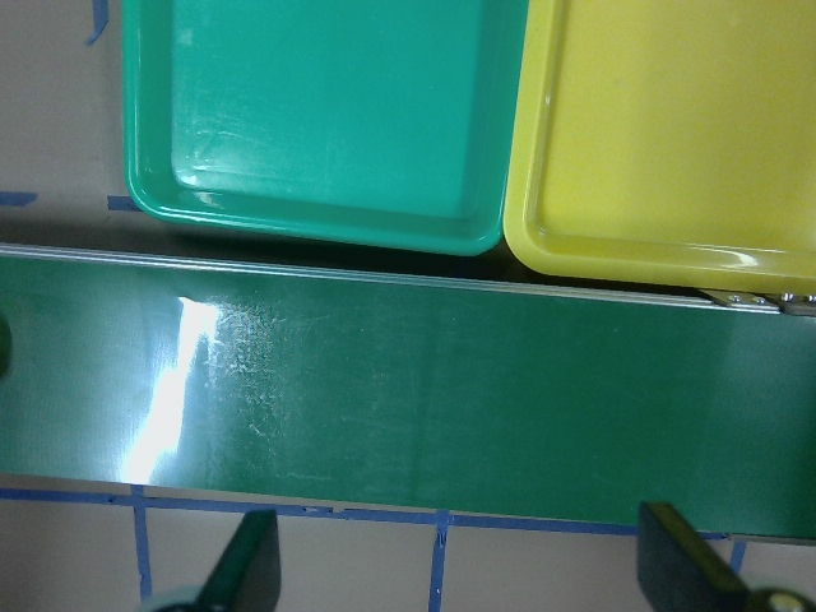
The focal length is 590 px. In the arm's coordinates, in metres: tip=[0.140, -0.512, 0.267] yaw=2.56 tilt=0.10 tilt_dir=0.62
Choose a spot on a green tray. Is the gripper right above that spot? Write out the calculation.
Green tray: pixel (347, 121)
Where the gripper would land: (442, 335)
Offset right in the picture ≈ -0.060 m
Offset up in the picture ≈ 0.130 m
Picture right, in the arm's axes = (cos(yaw), sin(yaw)) = (cos(2.56), sin(2.56)) = (-0.836, 0.549)
Picture up, in the arm's axes = (-sin(yaw), cos(yaw)) = (-0.549, -0.836)
Move = offset right × picture right + offset up × picture up = -0.060 × (-0.836, 0.549) + 0.130 × (-0.549, -0.836) = (-0.021, -0.142) m
New position = tip + move = (0.140, -0.512) + (-0.021, -0.142) = (0.119, -0.654) m
Length of the move = √((-0.021)² + (-0.142)²) = 0.144 m
Lined up (within 0.02 m)? 0.144 ≥ 0.02, so no
